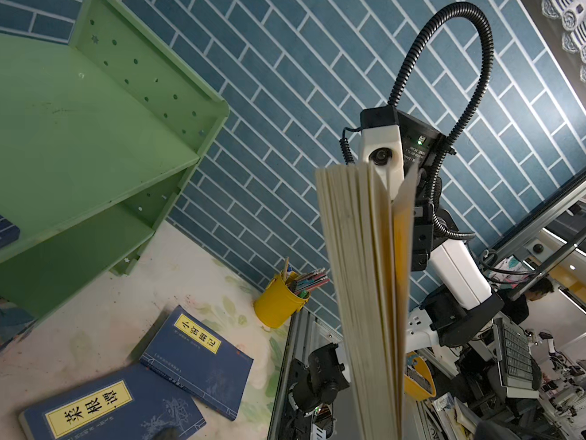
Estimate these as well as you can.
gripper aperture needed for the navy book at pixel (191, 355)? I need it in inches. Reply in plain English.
My estimate is 4.7in.
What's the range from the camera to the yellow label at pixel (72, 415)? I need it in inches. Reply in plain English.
The depth is 14.3in.
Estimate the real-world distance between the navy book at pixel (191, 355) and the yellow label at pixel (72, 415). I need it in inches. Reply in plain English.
I'd say 7.1in.
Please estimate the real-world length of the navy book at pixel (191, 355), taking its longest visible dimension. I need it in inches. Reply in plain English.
It measures roughly 7.2in.
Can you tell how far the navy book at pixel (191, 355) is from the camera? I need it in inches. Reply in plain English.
Roughly 20.9in from the viewpoint.
